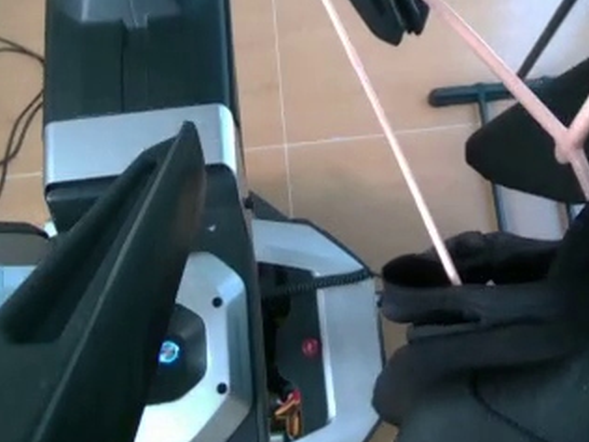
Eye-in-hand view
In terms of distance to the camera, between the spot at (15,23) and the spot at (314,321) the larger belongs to the spot at (15,23).
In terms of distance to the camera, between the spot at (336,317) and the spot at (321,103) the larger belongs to the spot at (321,103).
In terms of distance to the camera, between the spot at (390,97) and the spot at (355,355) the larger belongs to the spot at (390,97).
